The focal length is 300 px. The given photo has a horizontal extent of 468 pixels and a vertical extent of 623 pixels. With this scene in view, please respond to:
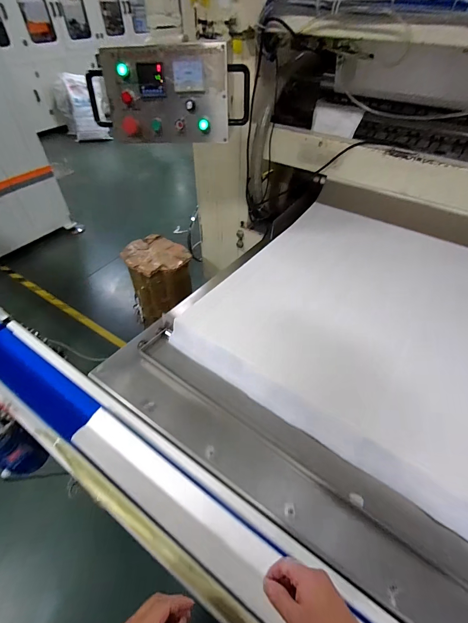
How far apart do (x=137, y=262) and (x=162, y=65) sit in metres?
0.92

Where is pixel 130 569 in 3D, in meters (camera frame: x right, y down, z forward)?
(-0.388, 0.966, 1.111)

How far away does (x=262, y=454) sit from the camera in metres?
0.68

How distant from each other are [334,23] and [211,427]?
1.06 metres

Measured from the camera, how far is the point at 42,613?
1042mm

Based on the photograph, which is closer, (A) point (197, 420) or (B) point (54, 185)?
(A) point (197, 420)

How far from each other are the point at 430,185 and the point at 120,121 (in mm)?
944

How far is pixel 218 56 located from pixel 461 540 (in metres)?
1.19

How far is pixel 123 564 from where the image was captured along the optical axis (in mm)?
1120

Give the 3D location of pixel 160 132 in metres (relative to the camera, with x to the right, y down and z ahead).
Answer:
(-0.209, -0.506, 0.839)

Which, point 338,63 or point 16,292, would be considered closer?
point 338,63

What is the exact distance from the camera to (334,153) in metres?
1.02

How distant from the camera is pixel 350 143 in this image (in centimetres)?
98.9

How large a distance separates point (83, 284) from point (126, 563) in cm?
204.5

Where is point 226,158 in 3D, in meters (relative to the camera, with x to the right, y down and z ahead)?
(-0.033, -0.667, 1.292)

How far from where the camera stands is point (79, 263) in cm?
253.0

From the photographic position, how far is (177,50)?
0.74m

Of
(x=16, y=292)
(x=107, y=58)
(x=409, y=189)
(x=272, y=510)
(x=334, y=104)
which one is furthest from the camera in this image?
(x=16, y=292)

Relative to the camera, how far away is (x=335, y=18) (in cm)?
74.6

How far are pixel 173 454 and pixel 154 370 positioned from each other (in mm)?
239

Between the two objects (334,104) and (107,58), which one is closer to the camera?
(107,58)

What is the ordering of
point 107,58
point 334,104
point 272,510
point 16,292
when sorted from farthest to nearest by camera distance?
point 16,292 → point 334,104 → point 107,58 → point 272,510

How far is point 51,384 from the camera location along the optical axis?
2.572 feet
